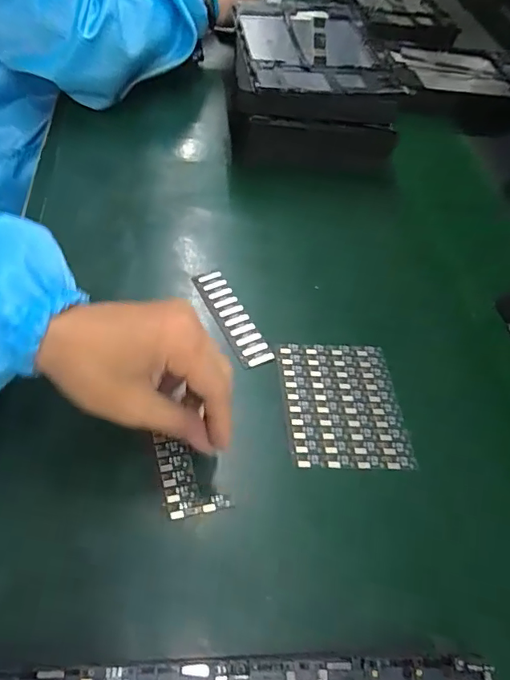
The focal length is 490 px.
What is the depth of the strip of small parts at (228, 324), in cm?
38.8
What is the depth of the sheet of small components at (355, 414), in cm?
34.9
